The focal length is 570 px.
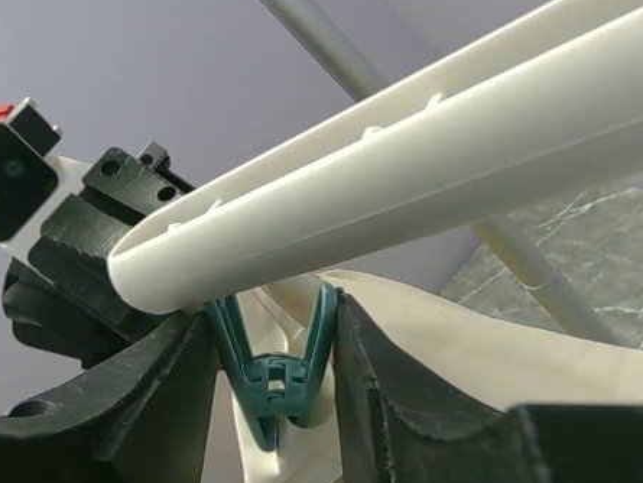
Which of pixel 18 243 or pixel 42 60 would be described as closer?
pixel 18 243

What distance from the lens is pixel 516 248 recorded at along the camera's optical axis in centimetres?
35.6

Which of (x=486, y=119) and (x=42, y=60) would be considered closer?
(x=486, y=119)

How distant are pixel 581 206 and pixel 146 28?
62.2cm

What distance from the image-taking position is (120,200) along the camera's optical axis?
0.754 ft

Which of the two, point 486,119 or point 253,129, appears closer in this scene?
point 486,119

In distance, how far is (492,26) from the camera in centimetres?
67.2

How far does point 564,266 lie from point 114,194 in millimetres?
643

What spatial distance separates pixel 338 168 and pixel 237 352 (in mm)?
61

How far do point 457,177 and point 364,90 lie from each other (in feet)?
0.72

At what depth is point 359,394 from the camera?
93 mm

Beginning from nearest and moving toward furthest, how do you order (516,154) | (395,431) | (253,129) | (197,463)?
(395,431), (516,154), (197,463), (253,129)

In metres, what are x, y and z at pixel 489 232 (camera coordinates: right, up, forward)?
(0.102, 0.006, 0.350)

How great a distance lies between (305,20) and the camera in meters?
0.28

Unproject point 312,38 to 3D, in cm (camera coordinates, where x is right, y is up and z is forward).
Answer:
(-0.5, 10.4, 28.9)

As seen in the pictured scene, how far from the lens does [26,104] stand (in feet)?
0.83

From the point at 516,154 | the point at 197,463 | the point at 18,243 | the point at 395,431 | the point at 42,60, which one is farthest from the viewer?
the point at 42,60

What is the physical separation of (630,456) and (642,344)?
0.64 metres

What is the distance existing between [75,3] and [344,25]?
351 mm

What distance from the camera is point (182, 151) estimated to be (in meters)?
0.75

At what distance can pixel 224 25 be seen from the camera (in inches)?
28.98

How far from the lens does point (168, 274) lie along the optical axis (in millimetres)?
136

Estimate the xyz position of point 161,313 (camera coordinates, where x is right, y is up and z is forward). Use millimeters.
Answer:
(-42, -19, 145)
